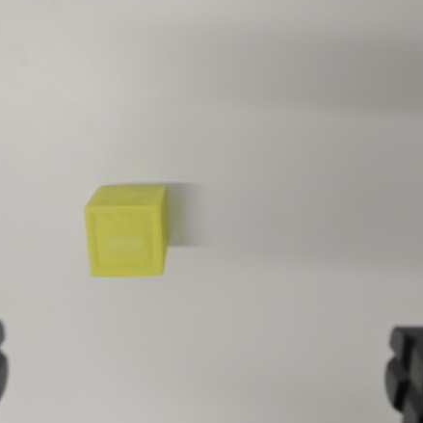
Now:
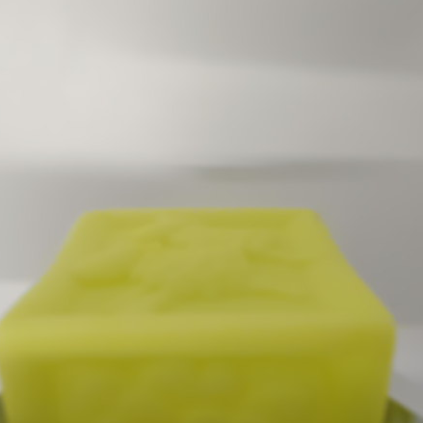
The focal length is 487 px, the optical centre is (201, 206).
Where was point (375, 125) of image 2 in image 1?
[197, 170]
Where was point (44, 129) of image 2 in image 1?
[73, 172]
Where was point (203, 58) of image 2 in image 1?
[132, 146]
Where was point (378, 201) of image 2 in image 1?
[202, 198]
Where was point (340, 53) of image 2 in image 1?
[182, 144]
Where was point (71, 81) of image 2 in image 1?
[83, 155]
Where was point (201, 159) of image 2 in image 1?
[133, 183]
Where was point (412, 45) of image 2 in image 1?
[208, 141]
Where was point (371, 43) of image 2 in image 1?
[193, 140]
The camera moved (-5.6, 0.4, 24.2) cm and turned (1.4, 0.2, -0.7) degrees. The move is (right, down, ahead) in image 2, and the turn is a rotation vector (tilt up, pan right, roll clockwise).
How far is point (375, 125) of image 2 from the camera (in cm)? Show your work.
In image 1: (197, 170)
Lens distortion: small
With the camera's turn undone = (197, 170) rotated by (-1.4, -0.2, 0.7) degrees = (196, 182)
Parallax in x = 196 - 375 = -179 px
Pixels from centre = 196 - 201 = -5 px
Depth = (focal length * move right - pixels from centre * move ahead) / parallax = (487 * (-5.6) - (-5) * 24.2) / (-179) = (-2727.2 - (-121)) / (-179) = -2606.2 / (-179) = 14.6 cm
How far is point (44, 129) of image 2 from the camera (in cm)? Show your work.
In image 1: (73, 172)
Lens distortion: small
With the camera's turn undone = (73, 172) rotated by (-1.4, -0.2, 0.7) degrees = (72, 182)
Parallax in y = 182 - 129 = 53 px
Pixels from centre = 182 - 206 = -24 px
Depth = (focal length * move down - pixels from centre * move ahead) / parallax = (487 * 0.4 - (-24) * 24.2) / 53 = (194.8 - (-580.8)) / 53 = 775.6 / 53 = 14.6 cm
